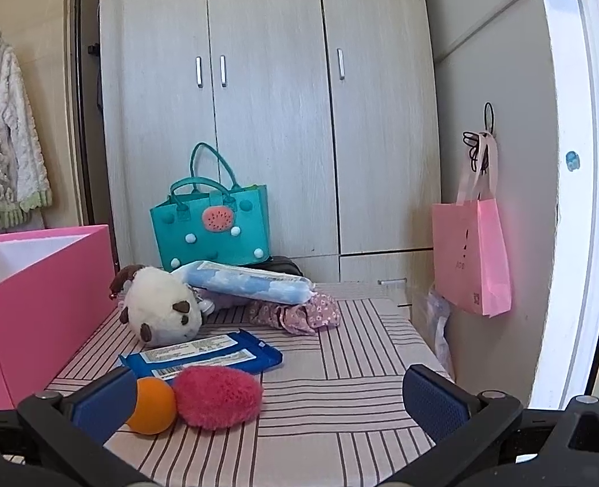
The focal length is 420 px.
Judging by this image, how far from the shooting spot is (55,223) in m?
1.360

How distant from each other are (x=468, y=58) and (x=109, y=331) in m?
1.121

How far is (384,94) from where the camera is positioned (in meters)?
1.279

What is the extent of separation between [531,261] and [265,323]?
24.96 inches

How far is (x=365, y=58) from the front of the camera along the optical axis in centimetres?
125.1

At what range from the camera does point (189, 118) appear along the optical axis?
48.73 inches

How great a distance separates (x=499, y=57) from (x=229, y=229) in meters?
0.824

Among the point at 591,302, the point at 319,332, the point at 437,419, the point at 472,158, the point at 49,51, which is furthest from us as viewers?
the point at 49,51

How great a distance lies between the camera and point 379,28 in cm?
123.5

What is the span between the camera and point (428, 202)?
1.360 meters

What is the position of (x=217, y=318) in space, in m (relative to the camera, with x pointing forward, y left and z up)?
(0.495, 0.097, -0.089)

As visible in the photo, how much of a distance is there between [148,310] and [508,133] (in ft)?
2.837

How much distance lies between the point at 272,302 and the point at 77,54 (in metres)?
0.976

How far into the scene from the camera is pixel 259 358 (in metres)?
0.367

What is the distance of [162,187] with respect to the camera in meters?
1.269

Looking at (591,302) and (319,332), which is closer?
(319,332)

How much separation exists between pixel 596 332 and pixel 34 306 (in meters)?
0.963

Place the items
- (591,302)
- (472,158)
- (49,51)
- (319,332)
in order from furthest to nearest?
(49,51) > (472,158) > (591,302) > (319,332)

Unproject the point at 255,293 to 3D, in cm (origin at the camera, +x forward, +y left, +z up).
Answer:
(42.6, 4.4, -5.0)

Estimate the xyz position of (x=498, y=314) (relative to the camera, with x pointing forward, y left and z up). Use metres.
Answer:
(0.968, -0.496, -0.166)

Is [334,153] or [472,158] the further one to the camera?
[334,153]

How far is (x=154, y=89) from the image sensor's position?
1.210 metres
